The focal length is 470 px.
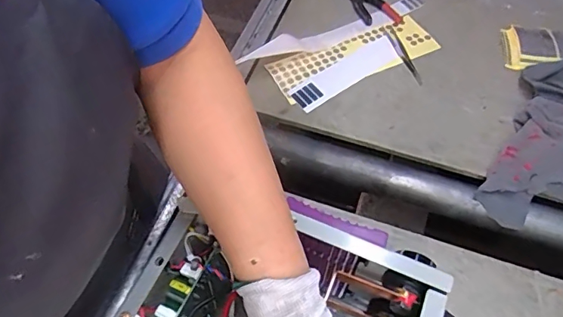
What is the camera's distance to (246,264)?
12.10 inches

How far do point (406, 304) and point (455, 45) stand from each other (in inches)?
18.76

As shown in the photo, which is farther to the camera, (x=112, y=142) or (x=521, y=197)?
(x=521, y=197)

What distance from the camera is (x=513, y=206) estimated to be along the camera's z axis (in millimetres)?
586

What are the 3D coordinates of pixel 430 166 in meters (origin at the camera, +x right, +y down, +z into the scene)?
(0.189, 0.010, 0.611)

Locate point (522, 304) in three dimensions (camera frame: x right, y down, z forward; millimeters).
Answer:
(255, 155, 507)

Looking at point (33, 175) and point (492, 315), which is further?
point (492, 315)

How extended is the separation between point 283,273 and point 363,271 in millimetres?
136

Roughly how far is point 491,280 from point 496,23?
1.421 feet

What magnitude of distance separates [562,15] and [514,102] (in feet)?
0.743

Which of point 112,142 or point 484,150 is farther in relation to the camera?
point 484,150

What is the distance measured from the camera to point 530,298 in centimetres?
51.2

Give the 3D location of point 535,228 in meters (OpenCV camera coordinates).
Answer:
(0.308, 0.085, 0.582)

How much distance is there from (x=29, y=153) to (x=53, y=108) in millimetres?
24

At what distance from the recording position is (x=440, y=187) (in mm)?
604

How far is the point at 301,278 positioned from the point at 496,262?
321mm

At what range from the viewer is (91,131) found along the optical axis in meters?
0.247

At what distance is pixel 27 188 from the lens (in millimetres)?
216

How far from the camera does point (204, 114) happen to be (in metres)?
0.316

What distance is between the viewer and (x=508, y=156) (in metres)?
0.596

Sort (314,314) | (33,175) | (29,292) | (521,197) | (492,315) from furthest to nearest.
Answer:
(521,197) → (492,315) → (314,314) → (29,292) → (33,175)

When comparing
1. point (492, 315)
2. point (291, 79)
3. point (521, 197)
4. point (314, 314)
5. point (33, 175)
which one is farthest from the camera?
point (291, 79)

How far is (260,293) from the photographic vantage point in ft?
0.991
